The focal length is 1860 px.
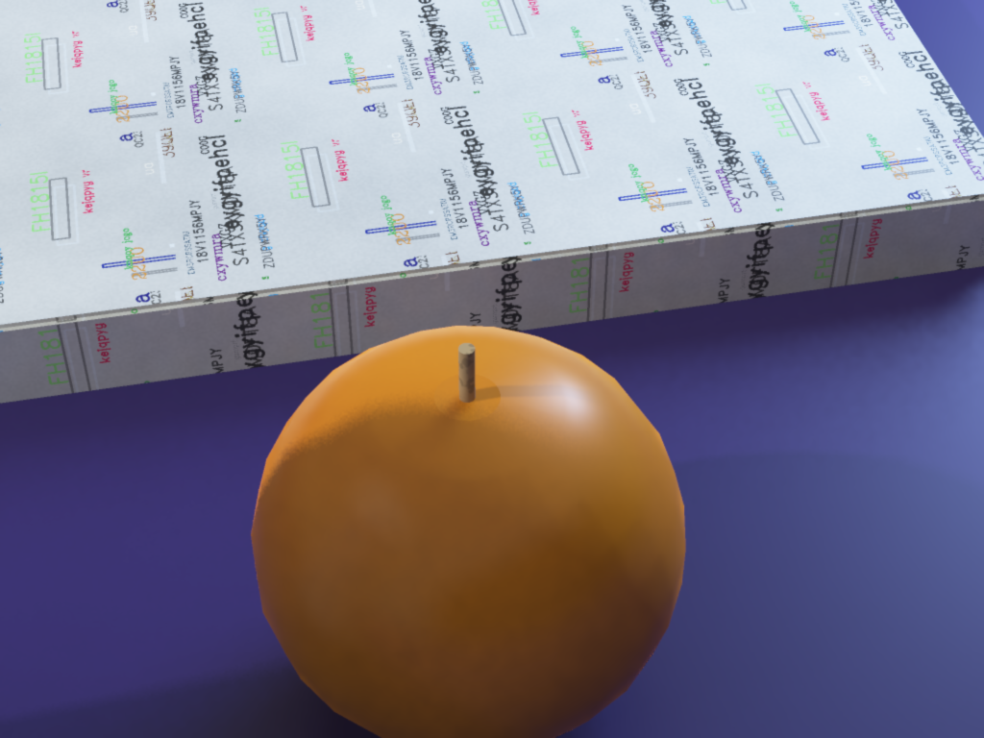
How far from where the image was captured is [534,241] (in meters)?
0.381

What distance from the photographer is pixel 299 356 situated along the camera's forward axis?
383mm

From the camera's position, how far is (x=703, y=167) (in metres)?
0.399

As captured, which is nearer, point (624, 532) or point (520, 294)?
point (624, 532)

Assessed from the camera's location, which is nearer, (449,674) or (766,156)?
(449,674)

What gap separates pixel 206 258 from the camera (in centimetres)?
37.7

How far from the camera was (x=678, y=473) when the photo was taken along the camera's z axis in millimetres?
362

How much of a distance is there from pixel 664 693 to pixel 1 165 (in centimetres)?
18.5

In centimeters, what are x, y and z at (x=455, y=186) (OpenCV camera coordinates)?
(-0.8, -3.9, 39.4)

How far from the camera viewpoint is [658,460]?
0.966 ft

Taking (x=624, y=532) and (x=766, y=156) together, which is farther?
(x=766, y=156)

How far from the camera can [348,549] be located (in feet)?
0.906

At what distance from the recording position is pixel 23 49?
1.414ft

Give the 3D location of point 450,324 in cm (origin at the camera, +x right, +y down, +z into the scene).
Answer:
(-0.9, -0.9, 38.6)

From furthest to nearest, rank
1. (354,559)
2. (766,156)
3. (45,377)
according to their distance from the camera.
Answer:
(766,156) > (45,377) > (354,559)

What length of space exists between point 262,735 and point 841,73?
0.206 metres

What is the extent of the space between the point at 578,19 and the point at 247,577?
0.553ft

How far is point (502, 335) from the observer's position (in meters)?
0.300

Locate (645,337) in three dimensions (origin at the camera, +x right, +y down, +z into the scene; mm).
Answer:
(32, -7, 390)

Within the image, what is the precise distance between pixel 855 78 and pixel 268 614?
0.202m

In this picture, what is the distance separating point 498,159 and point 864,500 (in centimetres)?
10.9

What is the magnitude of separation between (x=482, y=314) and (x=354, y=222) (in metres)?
0.033

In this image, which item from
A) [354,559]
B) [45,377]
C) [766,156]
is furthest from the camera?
[766,156]
